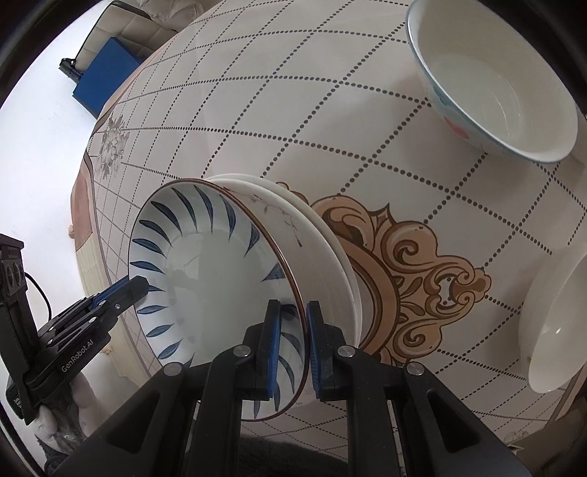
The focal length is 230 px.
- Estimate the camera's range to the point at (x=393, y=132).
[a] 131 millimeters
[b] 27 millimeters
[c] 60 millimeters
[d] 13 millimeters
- a
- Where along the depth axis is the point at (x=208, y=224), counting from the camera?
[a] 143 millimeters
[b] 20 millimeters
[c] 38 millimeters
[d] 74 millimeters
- a
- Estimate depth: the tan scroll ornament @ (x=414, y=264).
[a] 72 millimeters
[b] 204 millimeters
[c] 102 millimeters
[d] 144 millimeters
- d
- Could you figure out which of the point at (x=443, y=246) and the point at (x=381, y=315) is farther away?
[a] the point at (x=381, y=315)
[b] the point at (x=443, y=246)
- a
